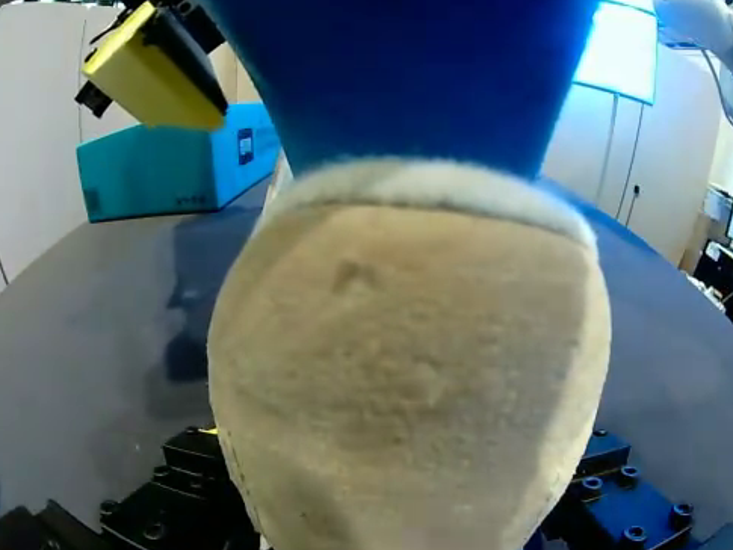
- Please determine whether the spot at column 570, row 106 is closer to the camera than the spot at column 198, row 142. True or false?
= False
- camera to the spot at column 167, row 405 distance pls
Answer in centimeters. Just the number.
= 13.5
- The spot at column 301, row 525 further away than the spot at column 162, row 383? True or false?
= False
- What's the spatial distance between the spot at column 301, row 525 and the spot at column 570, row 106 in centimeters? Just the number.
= 232.6
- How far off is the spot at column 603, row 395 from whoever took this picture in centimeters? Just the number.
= 13.8
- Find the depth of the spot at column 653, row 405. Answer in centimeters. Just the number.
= 12.3
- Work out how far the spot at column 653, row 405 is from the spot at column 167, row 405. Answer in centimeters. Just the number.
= 28.2
